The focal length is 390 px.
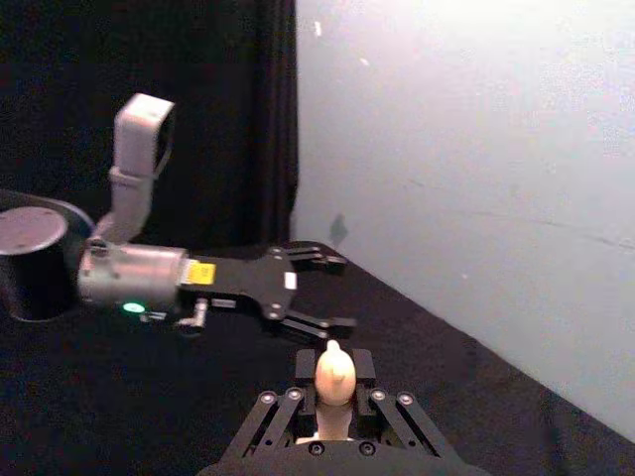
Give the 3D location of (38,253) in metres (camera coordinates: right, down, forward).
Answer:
(-0.205, 0.011, 0.287)

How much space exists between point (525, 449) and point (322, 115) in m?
0.687

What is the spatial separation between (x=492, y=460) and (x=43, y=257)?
1.312 feet

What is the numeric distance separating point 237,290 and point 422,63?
439mm

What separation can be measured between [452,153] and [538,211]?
14.5 cm

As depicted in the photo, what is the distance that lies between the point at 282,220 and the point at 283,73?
351mm

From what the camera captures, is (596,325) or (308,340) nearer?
(308,340)

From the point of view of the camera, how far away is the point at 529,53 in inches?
16.66

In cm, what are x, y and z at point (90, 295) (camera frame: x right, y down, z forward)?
(-17.9, 4.5, 31.0)

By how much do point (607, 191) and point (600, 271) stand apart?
0.078 meters

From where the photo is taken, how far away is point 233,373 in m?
0.422

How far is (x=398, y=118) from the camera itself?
2.042 feet

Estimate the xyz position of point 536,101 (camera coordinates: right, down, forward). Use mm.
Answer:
(240, -149, 422)

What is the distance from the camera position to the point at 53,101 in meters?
0.757

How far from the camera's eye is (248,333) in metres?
0.499

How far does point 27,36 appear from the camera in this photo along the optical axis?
71.3 cm

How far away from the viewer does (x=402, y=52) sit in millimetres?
600

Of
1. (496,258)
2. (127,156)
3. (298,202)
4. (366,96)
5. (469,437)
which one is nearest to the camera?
(127,156)

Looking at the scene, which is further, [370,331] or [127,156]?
[370,331]

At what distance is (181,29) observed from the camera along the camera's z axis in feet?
2.673

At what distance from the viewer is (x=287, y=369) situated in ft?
1.423

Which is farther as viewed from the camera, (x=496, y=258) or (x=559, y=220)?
(x=496, y=258)

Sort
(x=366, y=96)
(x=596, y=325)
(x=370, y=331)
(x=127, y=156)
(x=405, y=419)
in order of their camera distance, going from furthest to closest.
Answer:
(x=366, y=96)
(x=370, y=331)
(x=596, y=325)
(x=127, y=156)
(x=405, y=419)
